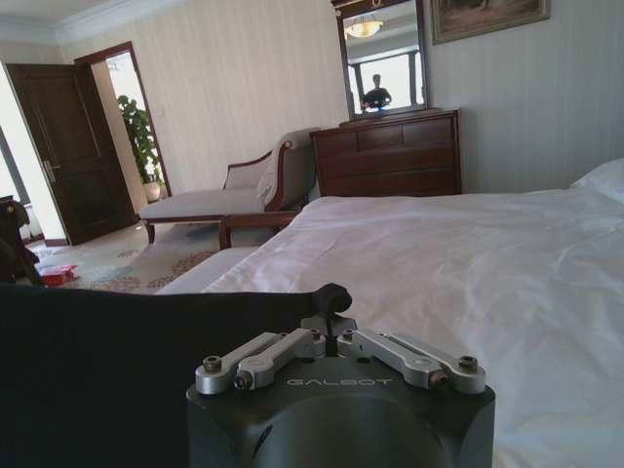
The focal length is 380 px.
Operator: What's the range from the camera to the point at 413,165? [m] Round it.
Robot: 2.9
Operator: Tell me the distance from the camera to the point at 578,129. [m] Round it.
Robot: 2.9
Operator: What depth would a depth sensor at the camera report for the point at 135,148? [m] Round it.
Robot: 5.4
